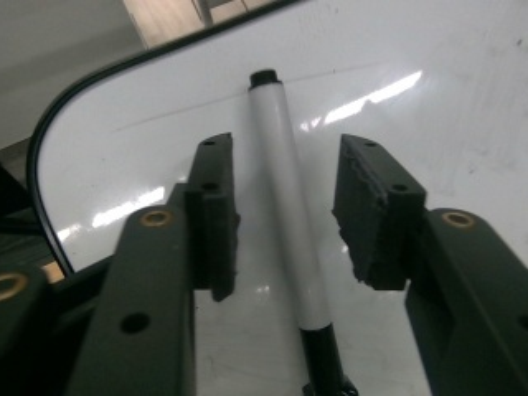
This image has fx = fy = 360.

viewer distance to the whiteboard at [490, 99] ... 5 in
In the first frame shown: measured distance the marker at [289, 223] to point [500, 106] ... 3 in
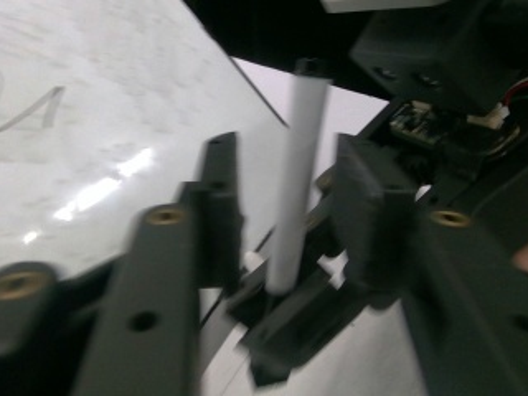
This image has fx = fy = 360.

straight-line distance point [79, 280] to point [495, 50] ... 4 in
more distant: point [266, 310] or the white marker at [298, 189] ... point [266, 310]
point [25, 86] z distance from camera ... 8 in
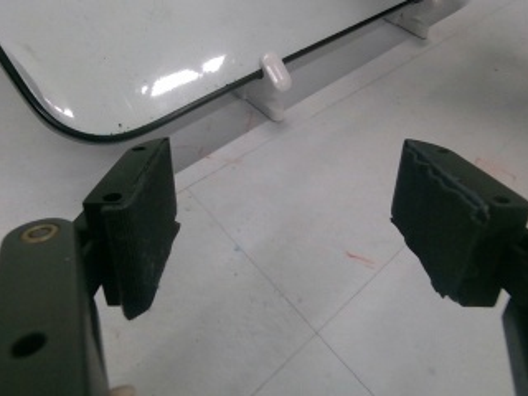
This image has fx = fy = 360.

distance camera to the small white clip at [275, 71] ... 8 in
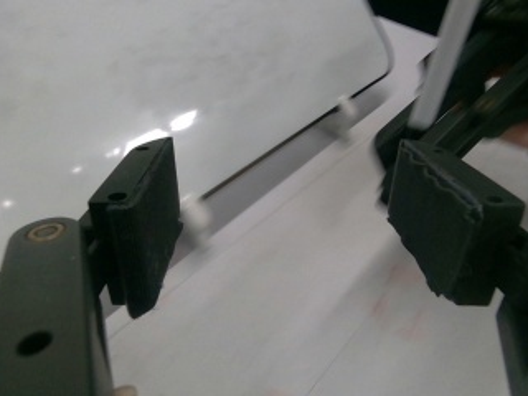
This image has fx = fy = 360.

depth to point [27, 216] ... 7 in
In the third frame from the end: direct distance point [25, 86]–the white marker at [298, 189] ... 7 in
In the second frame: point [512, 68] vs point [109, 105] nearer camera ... point [512, 68]
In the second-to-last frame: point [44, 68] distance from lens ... 6 in
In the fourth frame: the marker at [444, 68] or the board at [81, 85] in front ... the marker
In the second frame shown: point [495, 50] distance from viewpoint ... 4 in
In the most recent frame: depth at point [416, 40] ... 20 in
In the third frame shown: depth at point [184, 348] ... 5 in
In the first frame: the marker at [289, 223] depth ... 4 in
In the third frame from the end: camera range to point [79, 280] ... 3 in
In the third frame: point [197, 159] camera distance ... 8 in
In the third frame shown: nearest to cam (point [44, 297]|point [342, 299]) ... point [44, 297]
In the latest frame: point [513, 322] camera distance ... 3 in
